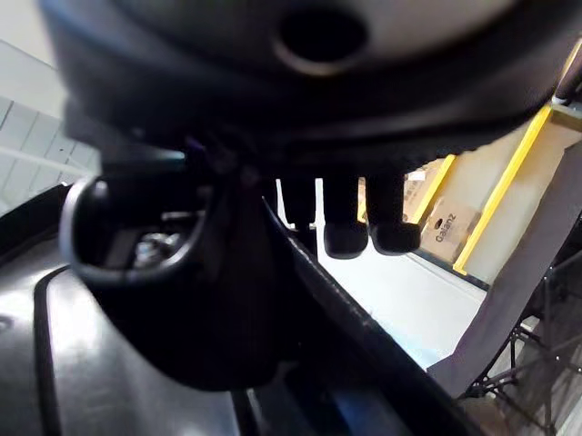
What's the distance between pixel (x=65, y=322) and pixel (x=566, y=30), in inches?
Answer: roughly 6.3 in
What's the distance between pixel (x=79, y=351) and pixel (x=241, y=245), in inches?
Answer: roughly 3.0 in
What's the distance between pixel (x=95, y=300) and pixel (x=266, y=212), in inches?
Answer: roughly 1.9 in
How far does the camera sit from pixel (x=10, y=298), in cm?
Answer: roughly 11.9 cm
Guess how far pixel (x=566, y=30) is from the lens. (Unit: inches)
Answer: roughly 1.8 in
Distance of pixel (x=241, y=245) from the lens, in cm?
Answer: roughly 7.0 cm
